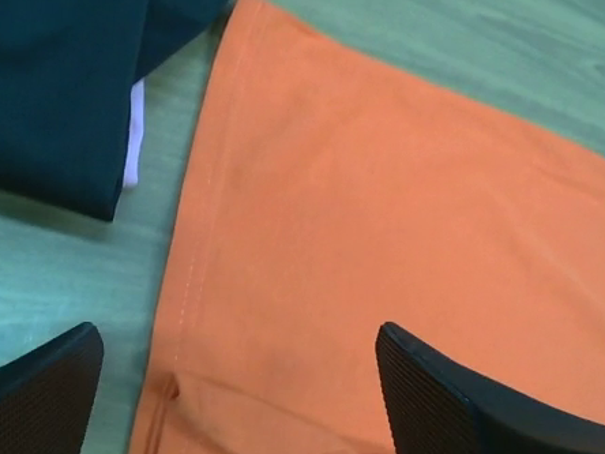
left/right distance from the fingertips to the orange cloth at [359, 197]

2.3 in right

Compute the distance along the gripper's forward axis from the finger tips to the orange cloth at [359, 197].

approximately 4.8 in

